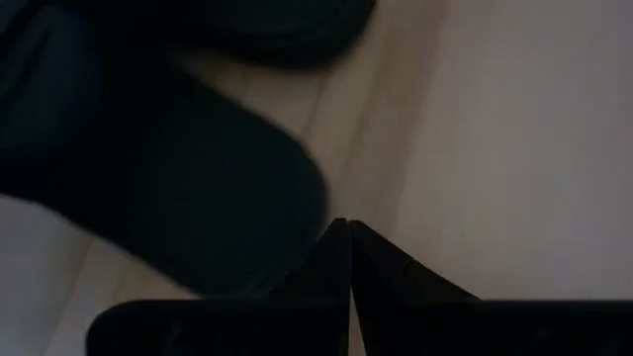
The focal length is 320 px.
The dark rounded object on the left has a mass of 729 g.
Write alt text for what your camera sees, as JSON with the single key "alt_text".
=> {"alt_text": "A dim, blurry view of dark rounded shapes over a pale surface, with black gripper parts along the bottom edge."}
Point (386, 70) is further than point (601, 213) by how much in inches?
=> 1.2 in
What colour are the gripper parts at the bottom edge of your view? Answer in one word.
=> Black
what is distance of the point at (169, 169) to the camera
(in inches)
=> 5.9 in
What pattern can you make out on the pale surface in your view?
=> It has faint, straight lines running across it, a bit like wooden planks.
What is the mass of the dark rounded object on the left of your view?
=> The dark rounded object on the left has a mass of 729 g.
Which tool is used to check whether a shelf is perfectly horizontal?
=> A spirit level
